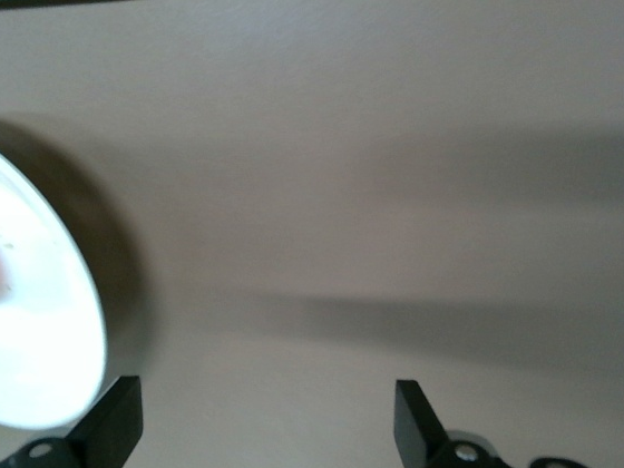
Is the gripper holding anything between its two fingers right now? No, nothing is between them.
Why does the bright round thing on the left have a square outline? It doesn't; its edge is curved.
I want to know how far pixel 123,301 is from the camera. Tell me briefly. About 281 millimetres from the camera.
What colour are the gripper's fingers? Black.
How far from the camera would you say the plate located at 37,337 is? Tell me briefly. Approximately 301 millimetres.
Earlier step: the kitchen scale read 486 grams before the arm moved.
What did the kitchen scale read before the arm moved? The kitchen scale read 486 grams.
